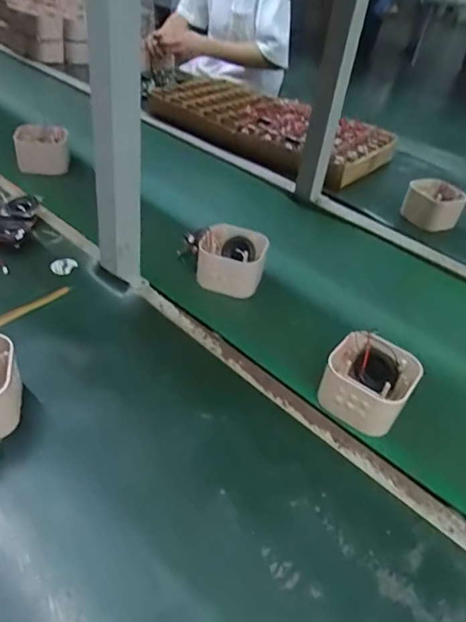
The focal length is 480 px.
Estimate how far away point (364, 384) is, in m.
0.50
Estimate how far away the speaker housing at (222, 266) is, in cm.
69.2
